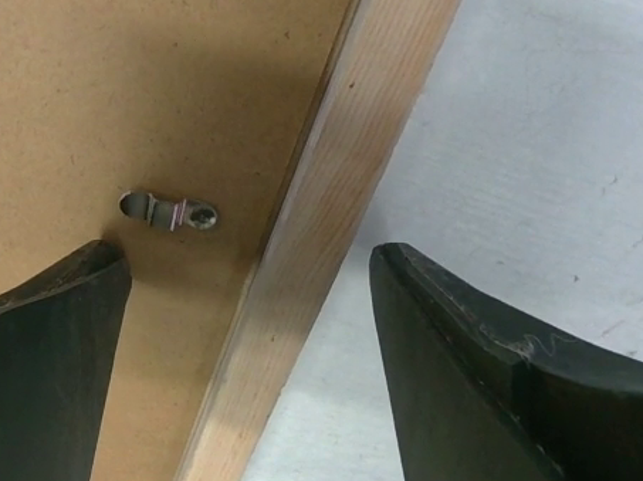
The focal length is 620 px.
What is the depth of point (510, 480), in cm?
6.7
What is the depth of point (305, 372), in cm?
17.7
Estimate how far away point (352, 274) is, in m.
0.159
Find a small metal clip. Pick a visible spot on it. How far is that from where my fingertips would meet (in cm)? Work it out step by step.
Where the fingertips would meet: at (245, 248), depth ≈ 14.9 cm
Small metal clip: at (169, 212), depth ≈ 14.7 cm
Ahead = object depth − fingertip depth = 14.7 − 14.9 = -0.2 cm
Right of the fingertips ≈ -1.8 cm
Down from the fingertips ≈ -0.9 cm
Total distance = √(ahead² + right² + down²) = √((-0.2)² + (-1.8)² + (-0.9)²) = 2.0 cm
